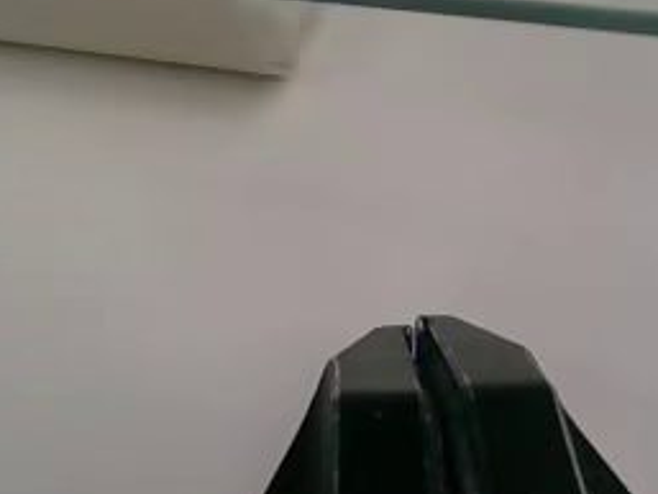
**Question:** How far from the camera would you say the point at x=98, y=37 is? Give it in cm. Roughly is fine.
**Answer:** Close to 15 cm.

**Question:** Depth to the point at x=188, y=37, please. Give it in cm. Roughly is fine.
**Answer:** About 14 cm.

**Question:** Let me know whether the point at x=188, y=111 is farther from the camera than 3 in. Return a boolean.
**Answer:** true

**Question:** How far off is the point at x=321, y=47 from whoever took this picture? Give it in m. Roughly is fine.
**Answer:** 0.15 m, roughly.

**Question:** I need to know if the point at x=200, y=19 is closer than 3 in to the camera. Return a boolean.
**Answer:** false

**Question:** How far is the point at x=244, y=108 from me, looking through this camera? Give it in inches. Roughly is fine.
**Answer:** Close to 6 in.

